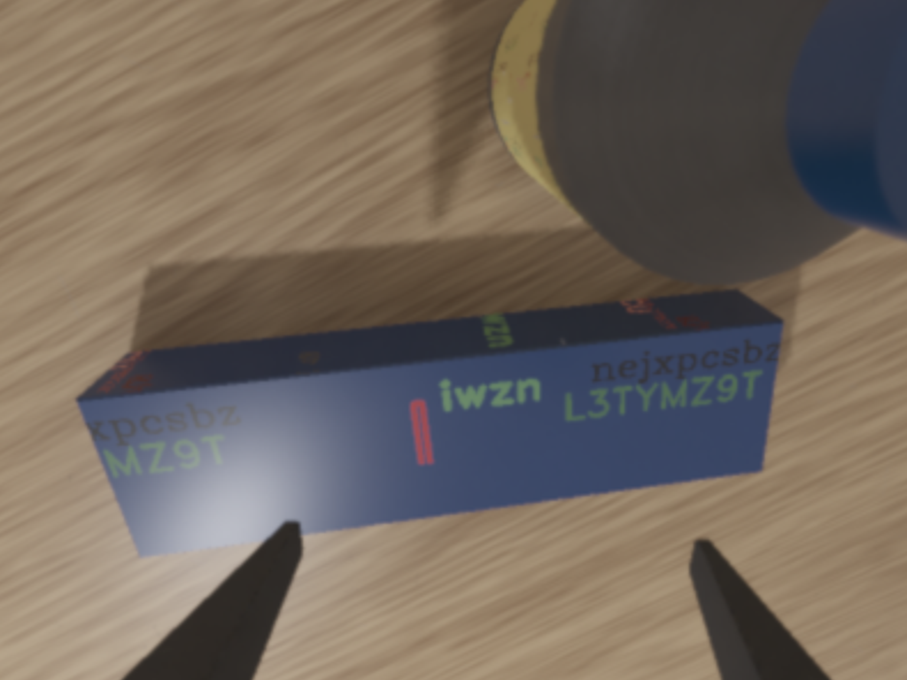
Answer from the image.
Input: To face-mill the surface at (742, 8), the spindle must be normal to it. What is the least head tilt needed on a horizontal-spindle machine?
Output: 35°.
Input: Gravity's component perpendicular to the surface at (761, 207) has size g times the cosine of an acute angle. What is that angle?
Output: 55°.
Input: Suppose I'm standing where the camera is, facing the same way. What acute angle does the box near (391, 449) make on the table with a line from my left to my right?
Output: 6°.
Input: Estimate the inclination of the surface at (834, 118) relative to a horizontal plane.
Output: 90°.
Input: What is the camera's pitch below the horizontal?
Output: 65°.
